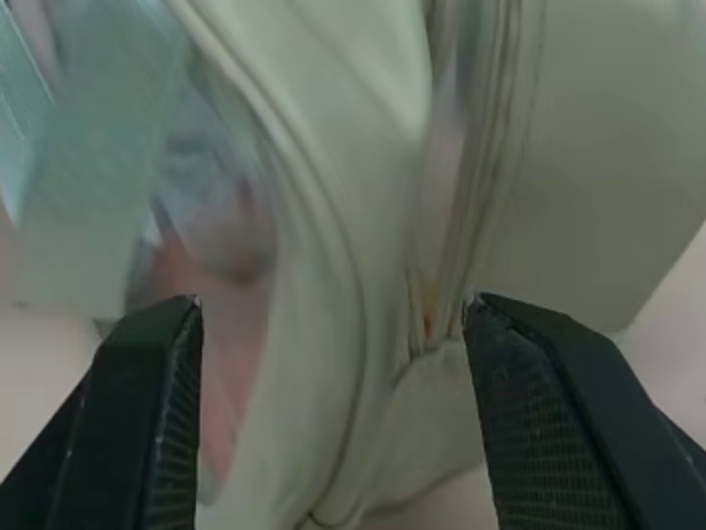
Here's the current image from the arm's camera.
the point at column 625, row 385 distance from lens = 0.077 m
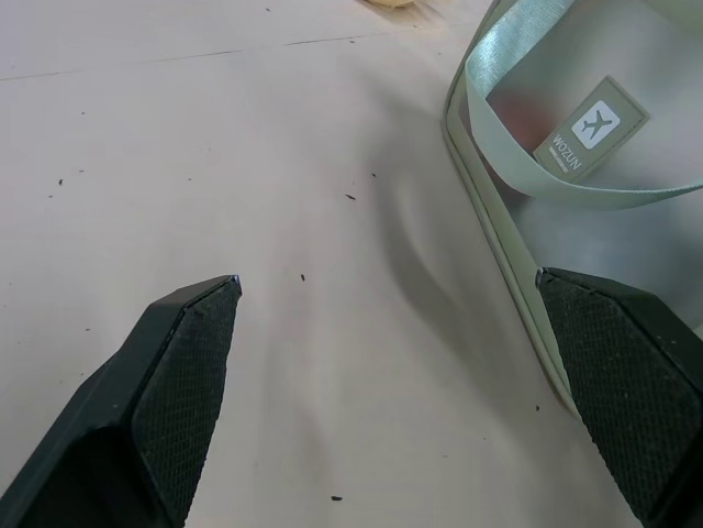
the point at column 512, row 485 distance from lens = 0.157 m
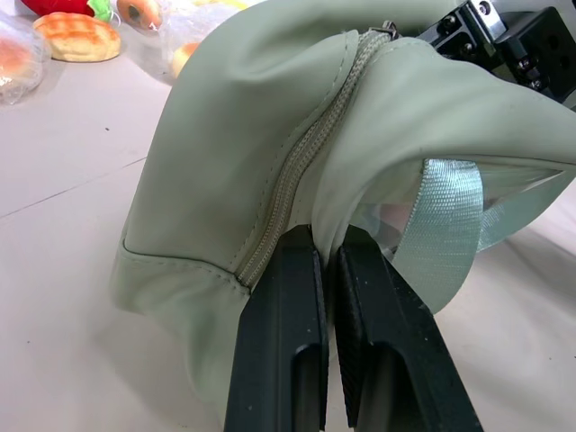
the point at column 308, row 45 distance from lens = 0.105 m
